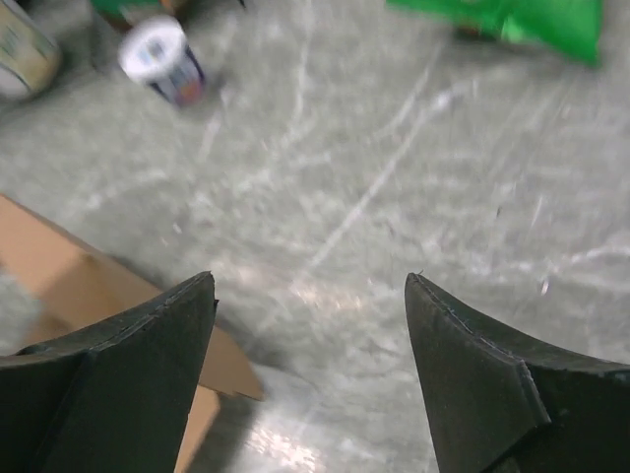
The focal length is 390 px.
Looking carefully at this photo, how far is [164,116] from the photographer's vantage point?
446mm

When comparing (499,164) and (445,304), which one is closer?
(445,304)

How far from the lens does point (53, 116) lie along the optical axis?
19.78 inches

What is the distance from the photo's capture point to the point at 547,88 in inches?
13.08

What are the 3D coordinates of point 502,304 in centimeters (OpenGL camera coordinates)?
(13.3, -5.2, -28.4)

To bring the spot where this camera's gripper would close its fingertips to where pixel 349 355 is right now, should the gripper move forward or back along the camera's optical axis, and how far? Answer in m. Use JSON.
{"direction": "forward", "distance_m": 0.152}

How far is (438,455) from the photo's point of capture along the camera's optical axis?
0.11 m

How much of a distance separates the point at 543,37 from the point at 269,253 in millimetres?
289

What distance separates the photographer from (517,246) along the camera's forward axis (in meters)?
0.29

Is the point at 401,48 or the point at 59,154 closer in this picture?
the point at 401,48

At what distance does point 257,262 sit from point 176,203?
118 mm

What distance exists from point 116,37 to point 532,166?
537 millimetres

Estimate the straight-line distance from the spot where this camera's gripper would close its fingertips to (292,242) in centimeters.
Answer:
19.9

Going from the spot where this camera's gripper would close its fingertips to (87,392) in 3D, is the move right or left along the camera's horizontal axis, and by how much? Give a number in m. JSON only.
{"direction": "left", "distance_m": 0.038}

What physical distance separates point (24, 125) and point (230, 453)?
50.4 cm

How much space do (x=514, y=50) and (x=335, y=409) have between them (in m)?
0.35

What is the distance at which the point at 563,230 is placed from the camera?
290 mm

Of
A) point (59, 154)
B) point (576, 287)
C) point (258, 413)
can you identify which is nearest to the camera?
point (576, 287)

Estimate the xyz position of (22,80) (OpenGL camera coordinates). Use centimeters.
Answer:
(-38.3, 19.7, -49.0)

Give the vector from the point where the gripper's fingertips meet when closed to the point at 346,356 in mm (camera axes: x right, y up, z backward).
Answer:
(25, -76, -152)

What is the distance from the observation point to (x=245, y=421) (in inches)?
12.01

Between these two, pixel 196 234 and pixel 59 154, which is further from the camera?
pixel 59 154

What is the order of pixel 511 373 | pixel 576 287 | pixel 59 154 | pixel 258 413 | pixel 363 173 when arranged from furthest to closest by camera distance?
pixel 59 154 → pixel 363 173 → pixel 258 413 → pixel 576 287 → pixel 511 373

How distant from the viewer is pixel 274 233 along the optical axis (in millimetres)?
356

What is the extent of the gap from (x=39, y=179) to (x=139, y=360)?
19.46 inches

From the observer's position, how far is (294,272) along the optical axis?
337 millimetres

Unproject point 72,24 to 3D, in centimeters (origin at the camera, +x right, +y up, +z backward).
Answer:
(-36.4, 30.6, -55.7)
